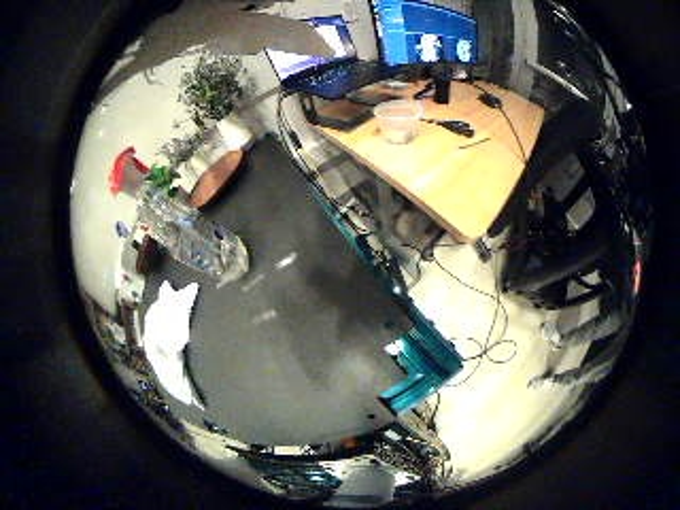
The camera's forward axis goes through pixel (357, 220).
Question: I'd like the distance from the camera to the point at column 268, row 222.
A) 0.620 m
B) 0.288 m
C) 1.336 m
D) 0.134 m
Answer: B

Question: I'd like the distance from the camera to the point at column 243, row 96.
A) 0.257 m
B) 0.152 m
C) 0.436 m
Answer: C

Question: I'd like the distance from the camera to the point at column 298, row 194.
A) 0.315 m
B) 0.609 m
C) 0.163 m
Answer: A

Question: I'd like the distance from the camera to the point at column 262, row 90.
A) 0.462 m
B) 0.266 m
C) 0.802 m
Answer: A

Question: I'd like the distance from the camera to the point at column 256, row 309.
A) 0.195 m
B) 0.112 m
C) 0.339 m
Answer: A

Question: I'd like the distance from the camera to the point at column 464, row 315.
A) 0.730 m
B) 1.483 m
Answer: A

